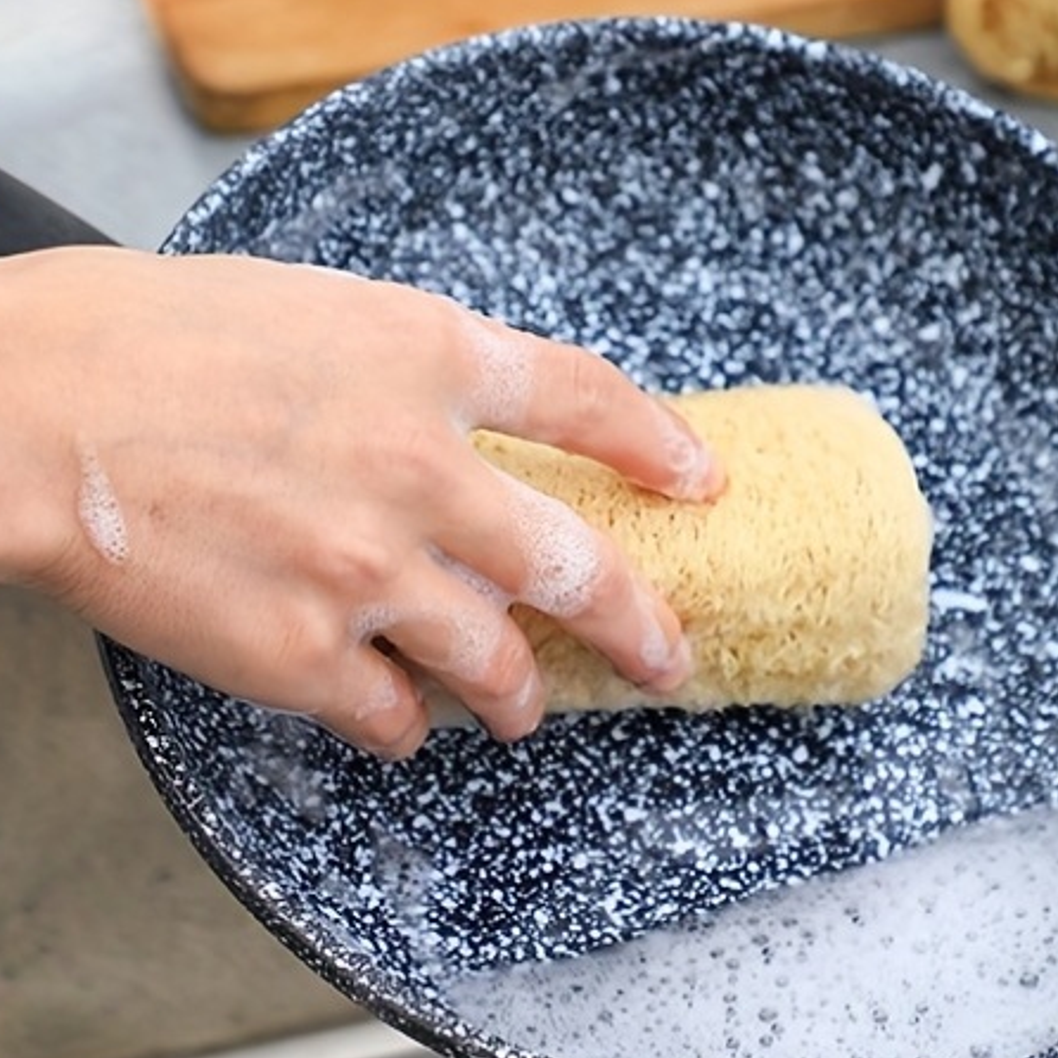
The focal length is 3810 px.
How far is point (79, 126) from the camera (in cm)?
104.1
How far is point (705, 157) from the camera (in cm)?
91.3
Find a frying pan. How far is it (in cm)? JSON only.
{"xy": [1018, 459], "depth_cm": 89.2}
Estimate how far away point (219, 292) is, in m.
0.743
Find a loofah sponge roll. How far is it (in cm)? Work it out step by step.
Location: (757, 556)
Endpoints: (520, 608), (928, 537)
Size in the image = sqrt((928 - 520)**2 + (608 - 537)**2) = 414 px
True size ~ 8.9 cm
Distance = focal length * true size / size in the image = 3810 * 8.9 / 414 = 81.9 cm
